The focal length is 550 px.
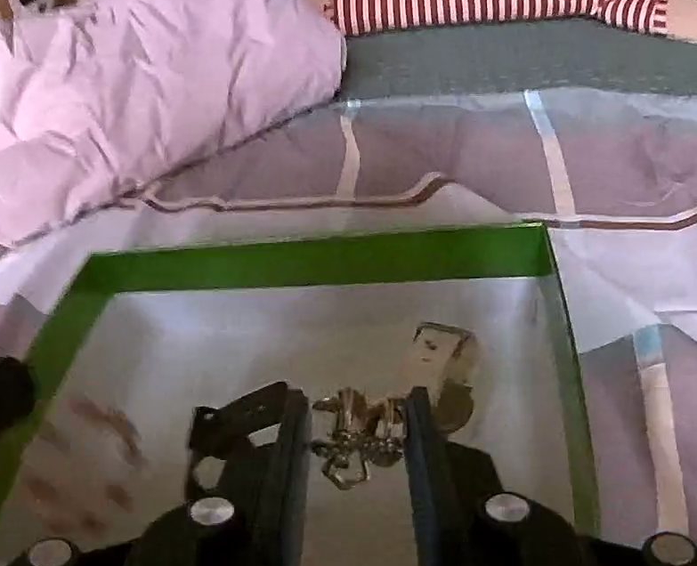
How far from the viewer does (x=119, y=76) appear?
0.494 metres

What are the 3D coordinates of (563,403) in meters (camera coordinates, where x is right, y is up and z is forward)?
(0.094, -0.054, 0.226)

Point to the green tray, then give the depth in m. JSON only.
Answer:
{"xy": [296, 256], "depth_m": 0.303}

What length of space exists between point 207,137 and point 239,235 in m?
0.147

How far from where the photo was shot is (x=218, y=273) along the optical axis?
1.042 feet

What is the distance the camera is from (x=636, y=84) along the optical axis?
53.7cm

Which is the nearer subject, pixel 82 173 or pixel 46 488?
pixel 46 488

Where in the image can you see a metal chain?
(356, 441)

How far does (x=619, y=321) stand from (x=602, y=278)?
35 mm

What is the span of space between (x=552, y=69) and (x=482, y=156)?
0.233 metres

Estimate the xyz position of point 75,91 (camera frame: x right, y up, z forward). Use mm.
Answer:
(-279, 192, 484)

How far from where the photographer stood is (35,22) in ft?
1.674

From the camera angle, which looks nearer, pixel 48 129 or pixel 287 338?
pixel 287 338

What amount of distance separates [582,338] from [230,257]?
0.674 ft

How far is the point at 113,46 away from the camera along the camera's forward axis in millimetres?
513

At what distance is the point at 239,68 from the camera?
0.526m

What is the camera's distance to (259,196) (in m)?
0.486

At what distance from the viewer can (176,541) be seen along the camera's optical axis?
7.2 centimetres

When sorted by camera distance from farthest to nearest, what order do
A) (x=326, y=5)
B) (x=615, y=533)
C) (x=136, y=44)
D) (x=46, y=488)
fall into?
(x=326, y=5), (x=136, y=44), (x=46, y=488), (x=615, y=533)
